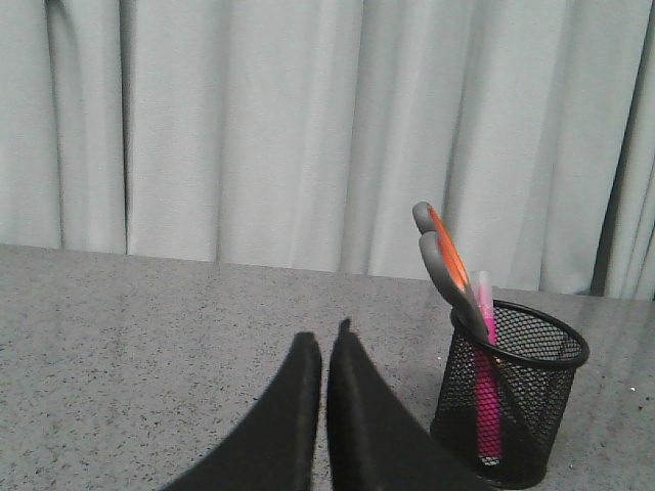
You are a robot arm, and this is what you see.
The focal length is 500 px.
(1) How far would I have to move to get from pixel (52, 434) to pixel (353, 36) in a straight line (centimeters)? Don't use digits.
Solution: Forty-seven centimetres
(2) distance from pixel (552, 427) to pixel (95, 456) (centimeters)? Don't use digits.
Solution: Twenty-nine centimetres
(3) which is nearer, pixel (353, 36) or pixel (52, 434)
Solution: Pixel (52, 434)
